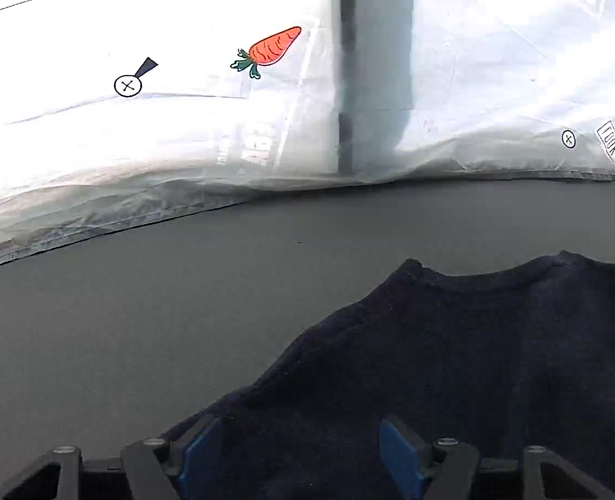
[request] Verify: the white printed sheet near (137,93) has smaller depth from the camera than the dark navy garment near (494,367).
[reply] no
